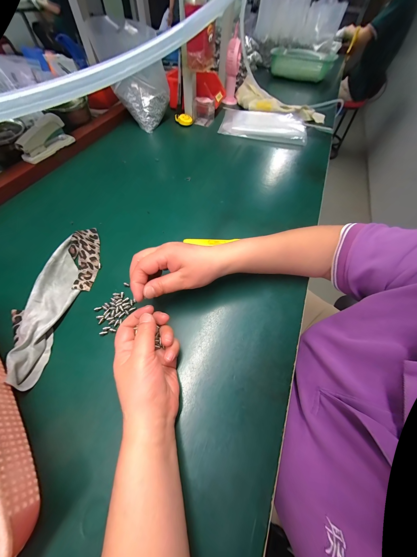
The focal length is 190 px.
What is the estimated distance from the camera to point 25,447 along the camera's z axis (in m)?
0.181

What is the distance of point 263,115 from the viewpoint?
0.601 metres

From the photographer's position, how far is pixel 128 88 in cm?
53.7

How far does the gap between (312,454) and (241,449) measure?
0.070 metres

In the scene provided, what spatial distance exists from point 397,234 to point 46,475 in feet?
1.510

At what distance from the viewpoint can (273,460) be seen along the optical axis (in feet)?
0.650

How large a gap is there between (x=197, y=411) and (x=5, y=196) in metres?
0.574

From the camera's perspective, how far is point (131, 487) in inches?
5.74

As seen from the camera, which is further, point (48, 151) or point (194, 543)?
point (48, 151)

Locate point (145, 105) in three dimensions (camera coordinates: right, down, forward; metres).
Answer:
(-0.186, -0.507, 0.549)

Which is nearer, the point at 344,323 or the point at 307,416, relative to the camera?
the point at 307,416

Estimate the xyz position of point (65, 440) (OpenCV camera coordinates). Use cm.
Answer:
(-15.3, 17.2, 19.9)

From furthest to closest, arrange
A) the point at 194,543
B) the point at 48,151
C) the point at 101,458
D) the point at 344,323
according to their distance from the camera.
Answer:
the point at 48,151 > the point at 344,323 > the point at 101,458 > the point at 194,543

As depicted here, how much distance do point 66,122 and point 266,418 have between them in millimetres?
814

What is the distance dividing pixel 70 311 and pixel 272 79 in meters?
1.474

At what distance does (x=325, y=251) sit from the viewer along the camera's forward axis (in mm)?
277

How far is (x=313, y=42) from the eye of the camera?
1035mm

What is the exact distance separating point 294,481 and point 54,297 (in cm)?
37.4

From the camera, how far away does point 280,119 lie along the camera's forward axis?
596 mm

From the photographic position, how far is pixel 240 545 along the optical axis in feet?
0.554

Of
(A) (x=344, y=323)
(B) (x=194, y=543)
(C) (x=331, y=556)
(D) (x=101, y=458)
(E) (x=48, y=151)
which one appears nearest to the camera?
(C) (x=331, y=556)

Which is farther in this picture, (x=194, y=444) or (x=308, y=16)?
(x=308, y=16)

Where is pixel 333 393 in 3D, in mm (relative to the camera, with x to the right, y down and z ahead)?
(136, 125, 203)
